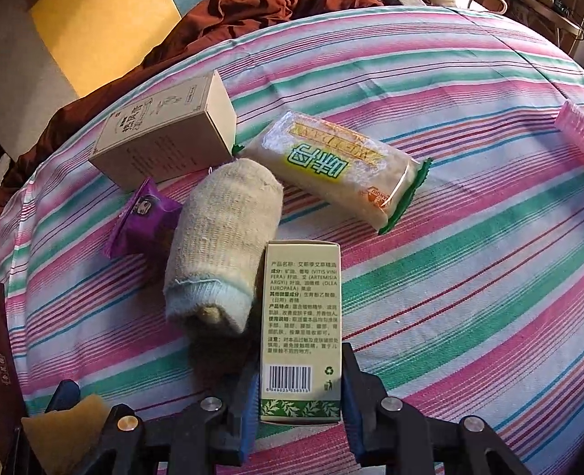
What's the depth to the rolled sock at (222, 250) (centimetres)?
~10.0 centimeters
From where the camera stands, is the green box at (301, 332) or the spot at (135, 91) closer?
the green box at (301, 332)
How far back from the lens is the spot at (285, 219) (centimetres)?
~15.6 centimeters
Estimate how far from the lens the spot at (247, 99) is. [centimetres]
~21.4 centimeters
distance camera the spot at (86, 377)
[centimetres]
~13.4 centimeters
